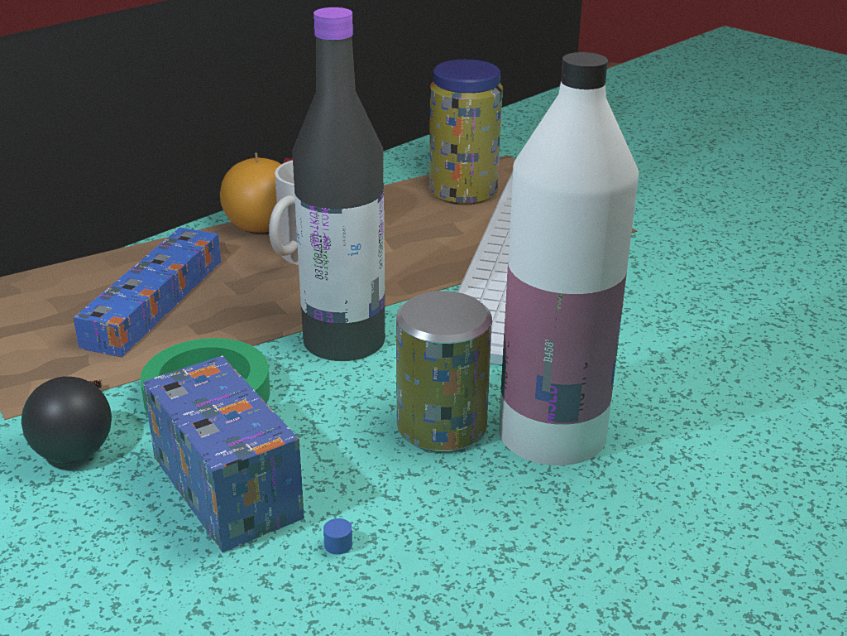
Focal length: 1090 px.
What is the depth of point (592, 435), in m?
0.847
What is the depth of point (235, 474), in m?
0.740
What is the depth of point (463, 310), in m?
0.839
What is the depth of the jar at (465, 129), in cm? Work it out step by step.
Real span ≈ 16.1 cm
Edges: (464, 205), (466, 60)
Span in pixels = sqrt((466 - 464)^2 + (205 - 60)^2) = 145 px
Depth = focal length * real span / span in pixels = 1090 * 16.1 / 145 = 121.0 cm
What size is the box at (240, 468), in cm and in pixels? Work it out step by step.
Real span ≈ 14.6 cm
Edges: (171, 372), (283, 527)
Span in pixels = sqrt((283 - 171)^2 + (527 - 372)^2) = 191 px
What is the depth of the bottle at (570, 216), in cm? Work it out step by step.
Real span ≈ 31.5 cm
Edges: (541, 463), (590, 53)
Span in pixels = sqrt((590 - 541)^2 + (463 - 53)^2) = 413 px
Depth = focal length * real span / span in pixels = 1090 * 31.5 / 413 = 83.1 cm
